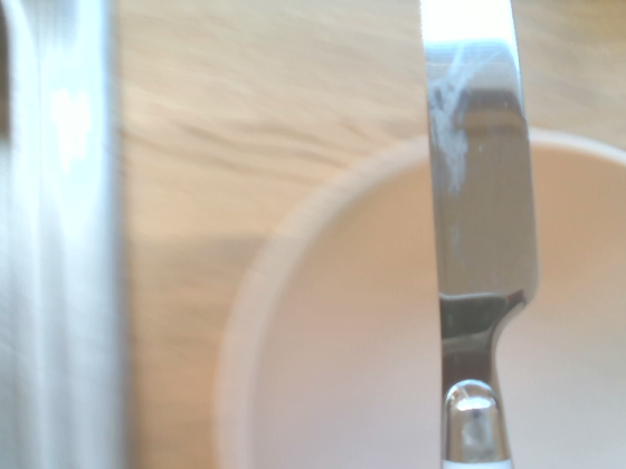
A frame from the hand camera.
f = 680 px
the bowl near <353, 396> range from camera (cm)	26.7
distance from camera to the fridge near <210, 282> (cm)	Can't see any fridge
